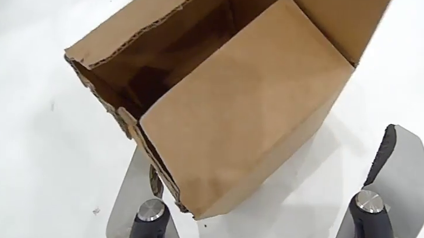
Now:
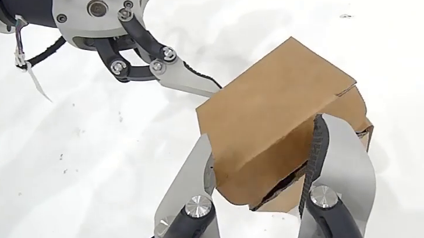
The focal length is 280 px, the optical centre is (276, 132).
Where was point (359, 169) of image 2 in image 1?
moved
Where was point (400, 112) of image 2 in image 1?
[404, 12]
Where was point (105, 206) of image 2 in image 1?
[0, 51]
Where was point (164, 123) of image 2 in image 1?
out of view
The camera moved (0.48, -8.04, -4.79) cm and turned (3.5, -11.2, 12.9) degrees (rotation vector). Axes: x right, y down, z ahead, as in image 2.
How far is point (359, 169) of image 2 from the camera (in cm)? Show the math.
In image 1: it moved, so can't triangulate
Depth by eye ≈ 8.7 cm
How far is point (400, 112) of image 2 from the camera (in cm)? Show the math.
In image 1: (404, 12)
Lens distortion: too large to triangulate
Depth by eye ≈ 22.7 cm
